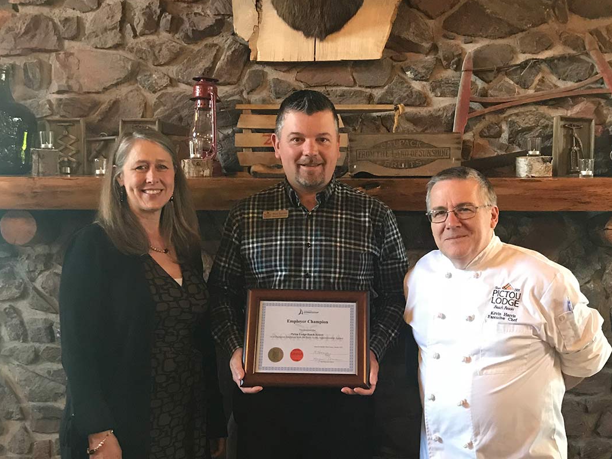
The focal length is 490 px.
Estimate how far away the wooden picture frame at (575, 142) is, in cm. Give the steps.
Opposite edges: (572, 116), (572, 176)
True size ≈ 26.1 cm
Size in pixels = 176 - 116 = 60 px
Distance = focal length · true size / size in pixels = 490 · 26.1 / 60 = 213.2 cm
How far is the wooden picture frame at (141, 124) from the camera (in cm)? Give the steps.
Opposite edges: (118, 127), (159, 124)
True size ≈ 18.3 cm
Size in pixels = √((159 - 118)² + (127 - 124)²) = 41 px
Distance = focal length · true size / size in pixels = 490 · 18.3 / 41 = 218.7 cm
